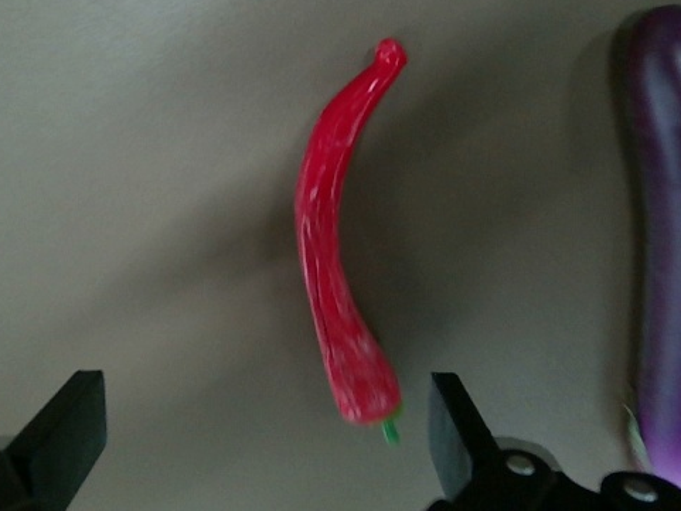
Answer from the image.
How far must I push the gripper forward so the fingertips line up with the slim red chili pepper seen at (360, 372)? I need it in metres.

0.061 metres in the pointing direction.

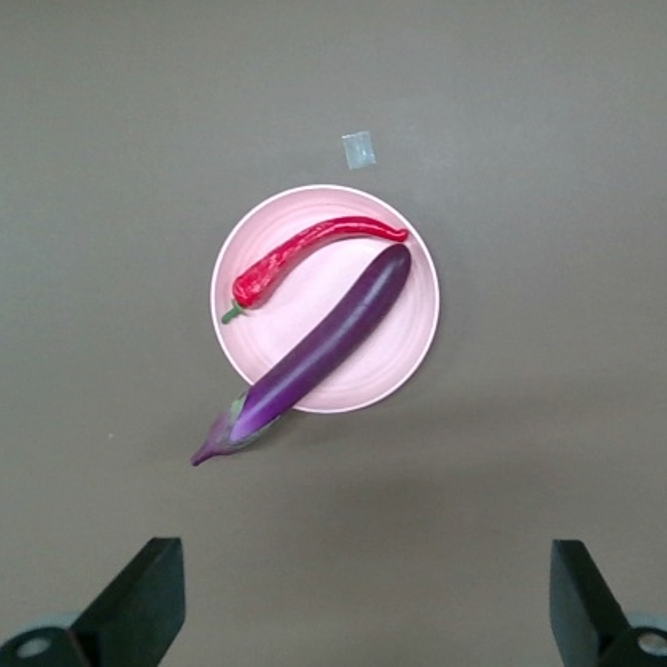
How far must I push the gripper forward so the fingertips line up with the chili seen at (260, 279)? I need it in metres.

0.381 metres in the pointing direction.

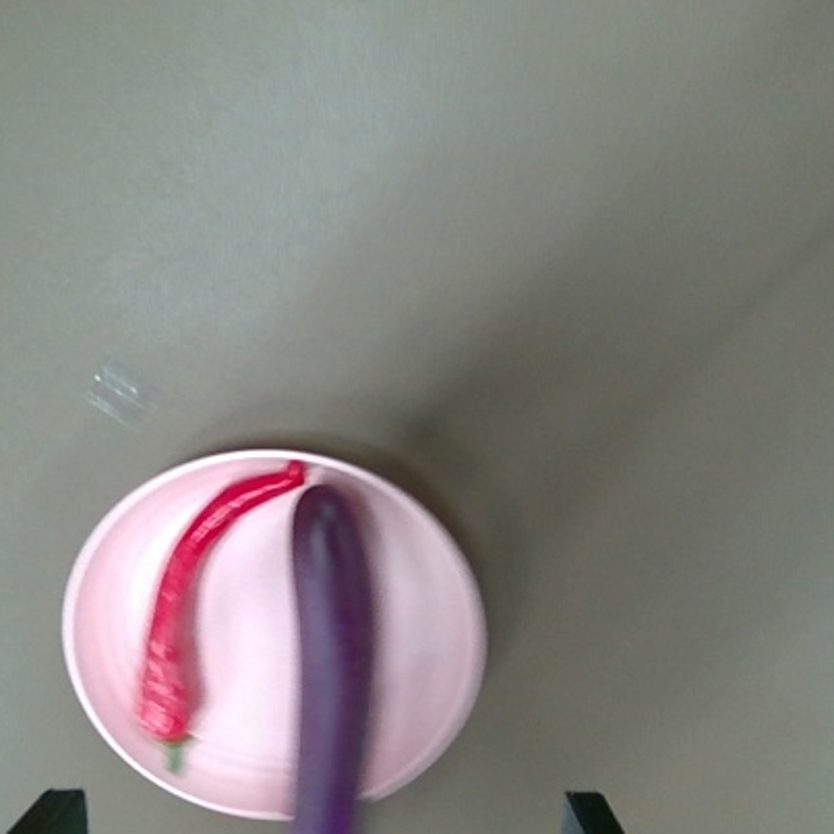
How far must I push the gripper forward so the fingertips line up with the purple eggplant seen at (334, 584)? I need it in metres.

0.198 metres in the pointing direction.

